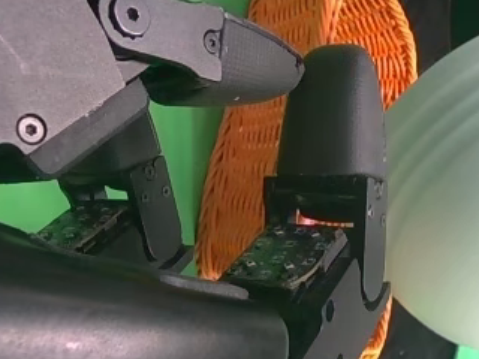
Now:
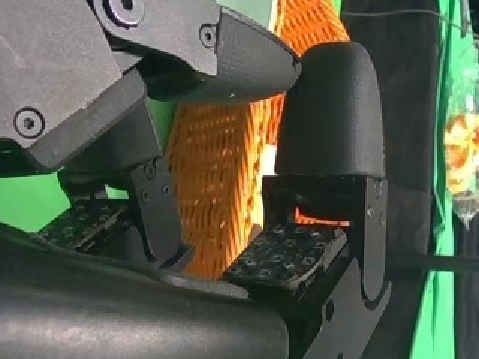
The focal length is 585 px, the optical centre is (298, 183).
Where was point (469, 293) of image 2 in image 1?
out of view
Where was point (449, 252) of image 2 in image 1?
out of view
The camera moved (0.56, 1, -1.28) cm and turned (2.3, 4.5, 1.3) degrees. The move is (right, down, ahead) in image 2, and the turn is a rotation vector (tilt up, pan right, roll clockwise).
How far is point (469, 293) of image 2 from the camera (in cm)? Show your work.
Match in image 1: out of view, so can't triangulate
Estimated depth ≈ 121.7 cm
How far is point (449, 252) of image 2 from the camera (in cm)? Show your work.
Match in image 1: out of view, so can't triangulate
Estimated depth ≈ 102.2 cm
